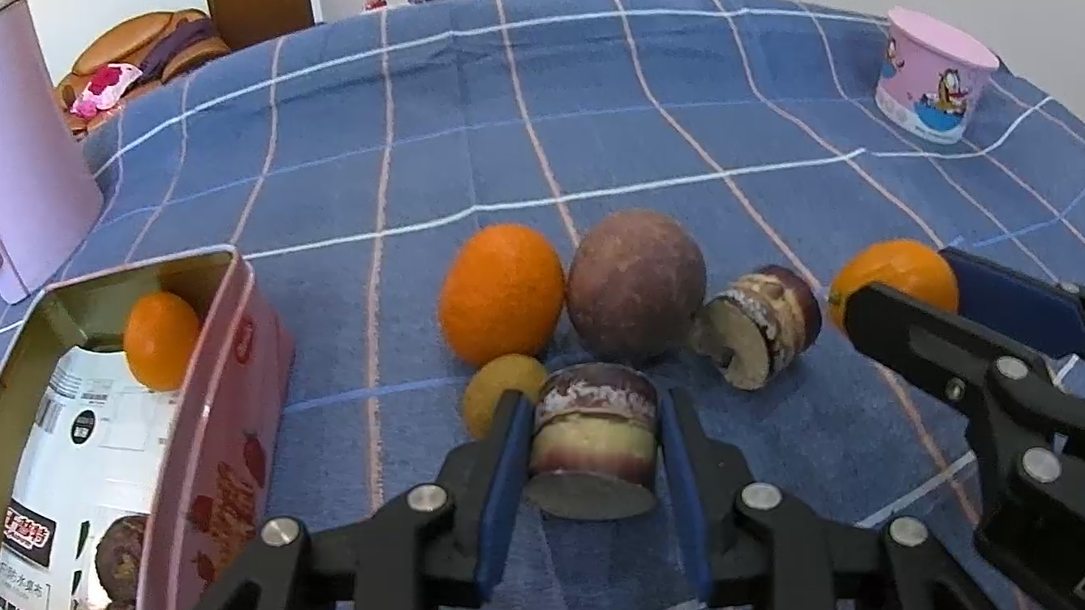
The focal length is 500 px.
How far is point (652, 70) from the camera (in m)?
0.34
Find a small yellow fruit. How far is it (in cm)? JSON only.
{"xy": [507, 373], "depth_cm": 13.3}
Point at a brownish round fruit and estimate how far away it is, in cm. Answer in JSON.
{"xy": [638, 277], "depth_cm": 13.6}
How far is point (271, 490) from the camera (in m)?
0.12
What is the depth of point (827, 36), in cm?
36.0
